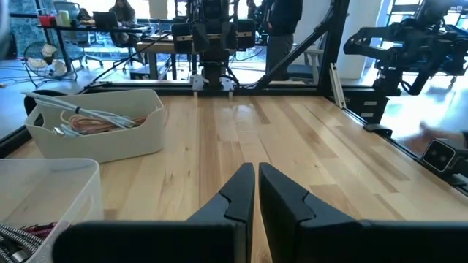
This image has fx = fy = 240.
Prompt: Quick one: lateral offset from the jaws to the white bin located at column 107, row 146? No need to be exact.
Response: Left 22 cm

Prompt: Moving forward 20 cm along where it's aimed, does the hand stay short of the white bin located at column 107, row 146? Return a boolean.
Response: True

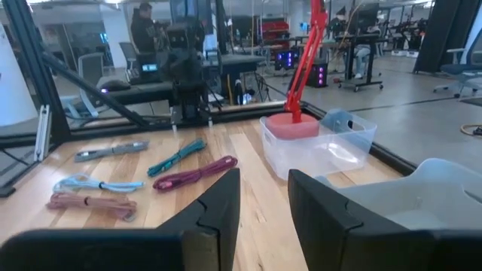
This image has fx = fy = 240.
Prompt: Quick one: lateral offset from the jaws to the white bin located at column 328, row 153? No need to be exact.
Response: Right 15 cm

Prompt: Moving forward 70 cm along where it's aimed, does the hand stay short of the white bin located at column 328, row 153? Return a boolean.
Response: False

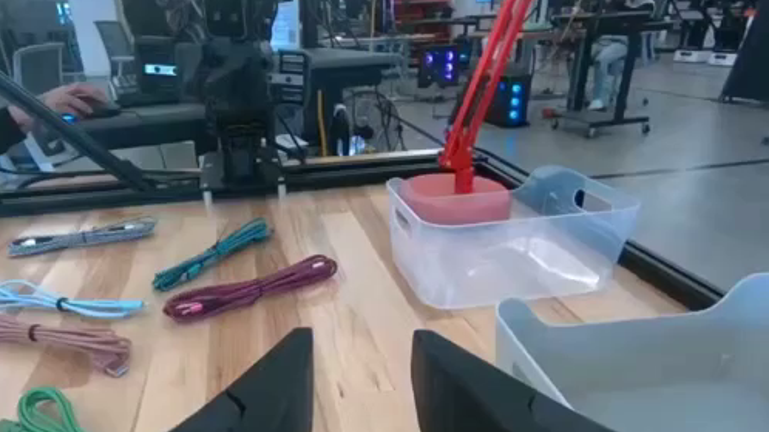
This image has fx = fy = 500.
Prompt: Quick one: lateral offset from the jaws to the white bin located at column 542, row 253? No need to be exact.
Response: Right 18 cm

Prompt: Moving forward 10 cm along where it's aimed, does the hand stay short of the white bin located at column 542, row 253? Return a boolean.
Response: True

